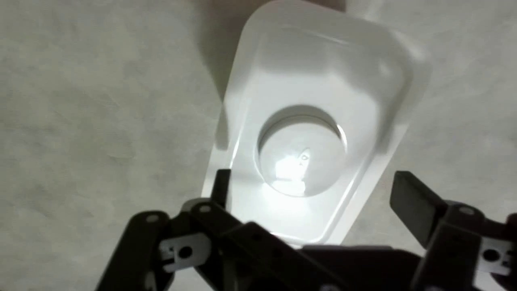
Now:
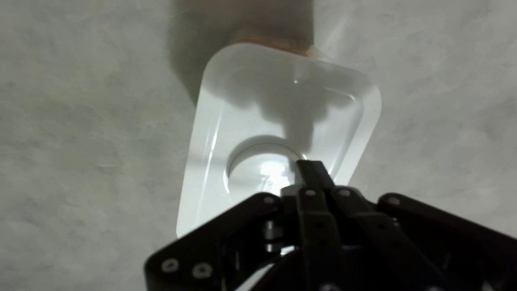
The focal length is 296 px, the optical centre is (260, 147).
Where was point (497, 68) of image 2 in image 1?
out of view
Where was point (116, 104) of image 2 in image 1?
[133, 93]
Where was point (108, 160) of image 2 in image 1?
[121, 150]
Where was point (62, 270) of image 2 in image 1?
[66, 263]
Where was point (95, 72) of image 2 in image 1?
[114, 59]
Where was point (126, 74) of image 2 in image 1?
[146, 62]
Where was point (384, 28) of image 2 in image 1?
[412, 25]
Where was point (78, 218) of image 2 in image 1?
[87, 209]
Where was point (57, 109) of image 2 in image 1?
[74, 95]
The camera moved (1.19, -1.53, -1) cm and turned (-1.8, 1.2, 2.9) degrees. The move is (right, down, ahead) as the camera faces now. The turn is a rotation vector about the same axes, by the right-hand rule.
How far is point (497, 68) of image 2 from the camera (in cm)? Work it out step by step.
Match in image 1: out of view, so can't triangulate
Depth by eye ≈ 33.2 cm
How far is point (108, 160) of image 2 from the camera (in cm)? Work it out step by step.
Match in image 1: (121, 150)
Lens distortion: small
Corrected for the turn = (121, 150) rotated by (1.8, -1.2, -2.9) degrees = (113, 148)
Parallax in y = 148 - 160 = -12 px
Pixels from centre = 148 - 147 = 1 px
Depth = (focal length · move down - pixels from centre · move ahead) / parallax = (296 · (-1.53) - 1 · (-1)) / (-12) = (-452.88 - (-1)) / (-12) = -451.88 / (-12) = 37.7 cm
